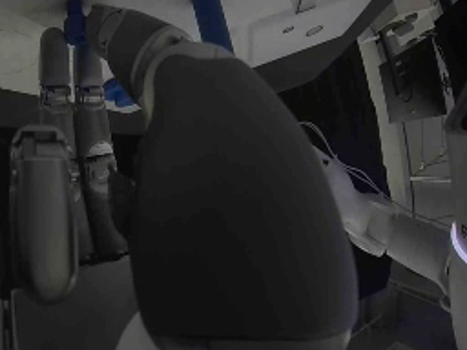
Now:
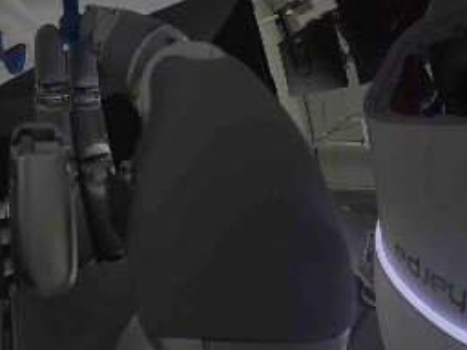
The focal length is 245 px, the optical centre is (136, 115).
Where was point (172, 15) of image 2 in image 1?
[312, 51]
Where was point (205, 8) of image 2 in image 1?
[333, 45]
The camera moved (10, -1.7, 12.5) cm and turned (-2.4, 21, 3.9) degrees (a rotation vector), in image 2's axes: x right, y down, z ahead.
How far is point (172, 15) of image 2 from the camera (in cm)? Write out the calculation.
Same point in image 1: (312, 51)
Lens distortion: too large to triangulate
Depth by eye ≈ 29.9 cm
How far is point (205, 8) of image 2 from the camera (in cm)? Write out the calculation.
Same point in image 1: (333, 45)
Lens distortion: too large to triangulate
Depth by eye ≈ 31.5 cm
